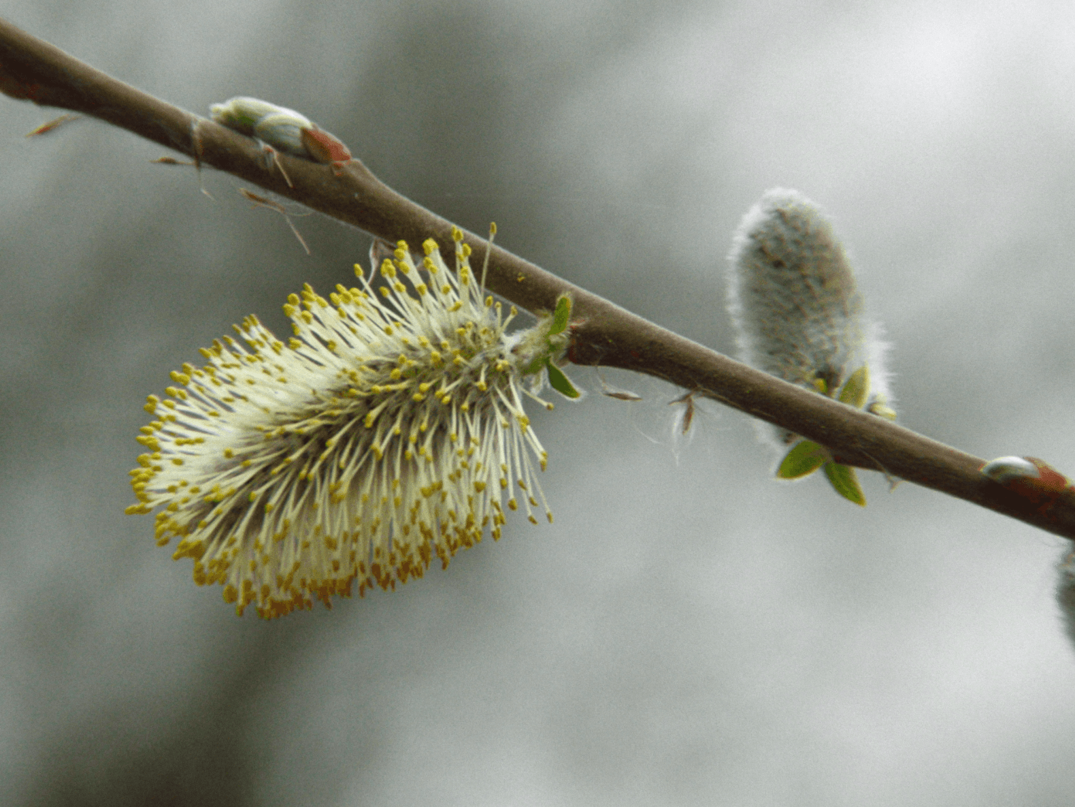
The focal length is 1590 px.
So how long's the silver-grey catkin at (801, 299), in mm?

about 18 mm

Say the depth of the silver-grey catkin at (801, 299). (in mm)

about 123 mm

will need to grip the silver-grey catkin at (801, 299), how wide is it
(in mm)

about 10 mm

